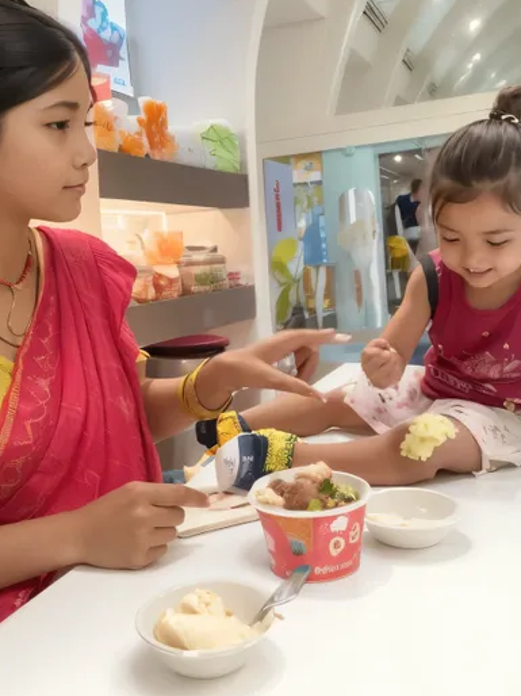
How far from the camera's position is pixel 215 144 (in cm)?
287

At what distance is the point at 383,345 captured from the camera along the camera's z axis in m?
1.28

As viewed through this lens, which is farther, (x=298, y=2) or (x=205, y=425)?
(x=298, y=2)

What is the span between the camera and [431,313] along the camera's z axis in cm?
143

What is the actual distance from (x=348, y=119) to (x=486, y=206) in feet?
8.68

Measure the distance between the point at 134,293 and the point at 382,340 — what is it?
1135 mm

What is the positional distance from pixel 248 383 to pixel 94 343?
0.26m

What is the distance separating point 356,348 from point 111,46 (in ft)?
6.89

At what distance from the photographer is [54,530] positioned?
2.68ft

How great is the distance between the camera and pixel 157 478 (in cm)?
117

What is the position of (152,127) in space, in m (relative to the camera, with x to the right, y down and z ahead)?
(-0.39, -0.80, 2.43)

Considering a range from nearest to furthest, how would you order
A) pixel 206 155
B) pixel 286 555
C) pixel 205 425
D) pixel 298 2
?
pixel 286 555
pixel 205 425
pixel 206 155
pixel 298 2

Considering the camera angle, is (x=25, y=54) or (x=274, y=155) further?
(x=274, y=155)

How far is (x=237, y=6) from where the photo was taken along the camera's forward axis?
9.34 feet

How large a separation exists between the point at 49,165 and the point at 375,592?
26.6 inches

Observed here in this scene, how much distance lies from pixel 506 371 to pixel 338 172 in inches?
105

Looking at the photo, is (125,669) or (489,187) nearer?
(125,669)

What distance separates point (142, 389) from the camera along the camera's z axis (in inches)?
48.4

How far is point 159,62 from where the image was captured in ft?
9.86

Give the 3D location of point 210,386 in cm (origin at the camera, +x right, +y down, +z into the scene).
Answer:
(-8, 6, 111)

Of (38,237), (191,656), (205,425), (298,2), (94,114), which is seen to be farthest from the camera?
(298,2)

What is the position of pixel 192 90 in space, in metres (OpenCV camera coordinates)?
(-0.31, -1.16, 3.01)

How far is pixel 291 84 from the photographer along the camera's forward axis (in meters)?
3.95
